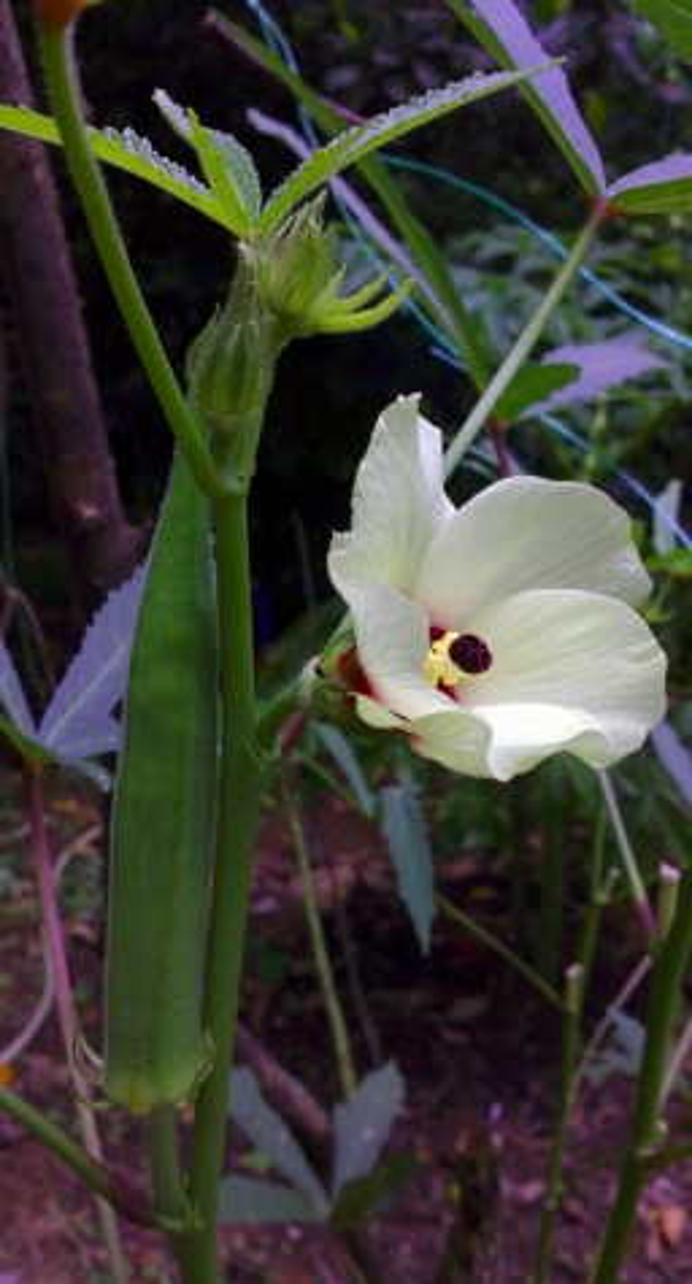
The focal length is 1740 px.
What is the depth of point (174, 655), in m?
0.41
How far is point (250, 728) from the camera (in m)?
0.40
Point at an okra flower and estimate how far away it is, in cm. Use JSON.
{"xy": [485, 614], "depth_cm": 39.7}
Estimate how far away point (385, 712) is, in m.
0.36
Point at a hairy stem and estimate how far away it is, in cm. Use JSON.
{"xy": [120, 258], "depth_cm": 34.5}
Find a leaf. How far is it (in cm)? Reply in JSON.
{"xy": [379, 136], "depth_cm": 36.7}
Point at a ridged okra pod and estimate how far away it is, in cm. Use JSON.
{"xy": [163, 823], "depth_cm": 41.9}
